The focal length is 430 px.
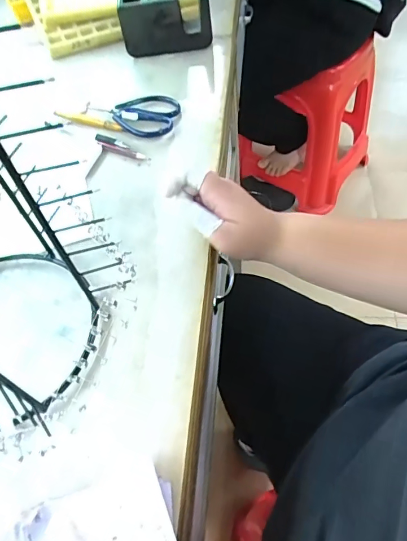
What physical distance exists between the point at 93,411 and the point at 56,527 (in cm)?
8.4

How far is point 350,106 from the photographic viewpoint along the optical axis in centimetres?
150.9

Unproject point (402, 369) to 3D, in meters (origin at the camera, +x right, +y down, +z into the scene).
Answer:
(0.204, 0.102, 0.430)

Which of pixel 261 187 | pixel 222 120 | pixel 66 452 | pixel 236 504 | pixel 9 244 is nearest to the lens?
pixel 66 452

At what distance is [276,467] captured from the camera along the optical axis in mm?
595

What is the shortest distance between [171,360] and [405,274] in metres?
0.226

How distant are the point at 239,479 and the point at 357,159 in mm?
1130

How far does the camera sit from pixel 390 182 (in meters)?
1.620

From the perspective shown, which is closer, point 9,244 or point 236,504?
point 9,244

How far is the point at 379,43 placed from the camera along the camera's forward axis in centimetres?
152.0

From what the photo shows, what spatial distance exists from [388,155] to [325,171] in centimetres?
32.5

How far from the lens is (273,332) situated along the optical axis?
0.565m

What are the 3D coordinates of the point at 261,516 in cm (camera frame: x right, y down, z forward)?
(8.8, 37.2, 63.9)

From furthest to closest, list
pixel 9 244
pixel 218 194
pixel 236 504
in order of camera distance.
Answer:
1. pixel 236 504
2. pixel 9 244
3. pixel 218 194

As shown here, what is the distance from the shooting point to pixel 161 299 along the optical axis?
1.308 feet

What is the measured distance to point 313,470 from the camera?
0.367 metres

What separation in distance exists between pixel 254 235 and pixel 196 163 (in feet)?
0.517

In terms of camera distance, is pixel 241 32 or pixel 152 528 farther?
pixel 241 32

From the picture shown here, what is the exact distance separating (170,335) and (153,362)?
0.028 metres

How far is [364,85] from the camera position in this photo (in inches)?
50.28

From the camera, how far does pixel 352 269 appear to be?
40.2 cm

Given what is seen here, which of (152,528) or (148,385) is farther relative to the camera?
(148,385)

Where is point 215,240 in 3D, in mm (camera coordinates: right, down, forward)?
(11, -27, 389)
